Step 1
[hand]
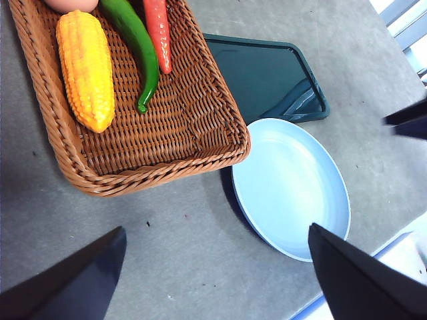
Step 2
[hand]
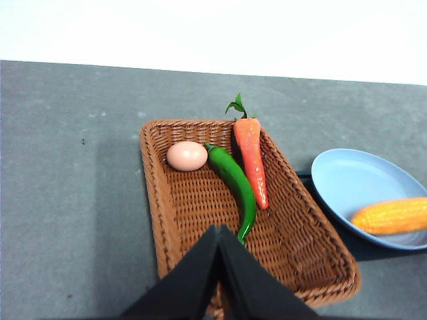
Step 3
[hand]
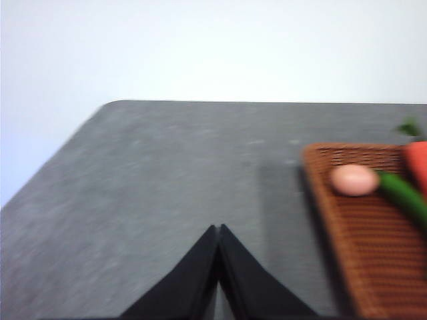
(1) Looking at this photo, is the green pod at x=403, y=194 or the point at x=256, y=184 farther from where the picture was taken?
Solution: point at x=256, y=184
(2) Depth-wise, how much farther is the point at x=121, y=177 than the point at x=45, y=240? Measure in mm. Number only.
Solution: 113
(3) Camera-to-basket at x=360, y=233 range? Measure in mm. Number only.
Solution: 368
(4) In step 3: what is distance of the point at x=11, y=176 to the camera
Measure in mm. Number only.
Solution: 892
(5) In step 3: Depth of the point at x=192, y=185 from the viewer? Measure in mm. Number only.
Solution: 477
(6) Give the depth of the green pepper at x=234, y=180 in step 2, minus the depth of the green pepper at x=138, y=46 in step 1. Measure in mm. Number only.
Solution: 60
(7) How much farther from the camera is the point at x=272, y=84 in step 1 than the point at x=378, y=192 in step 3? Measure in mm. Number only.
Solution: 86
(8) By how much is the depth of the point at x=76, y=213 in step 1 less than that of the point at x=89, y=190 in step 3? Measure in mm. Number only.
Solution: 188
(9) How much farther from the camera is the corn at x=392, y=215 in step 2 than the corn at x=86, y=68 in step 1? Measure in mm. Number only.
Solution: 142
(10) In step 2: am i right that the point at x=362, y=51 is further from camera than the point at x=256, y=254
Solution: Yep.
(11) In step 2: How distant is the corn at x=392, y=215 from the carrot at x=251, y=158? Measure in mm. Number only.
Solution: 211
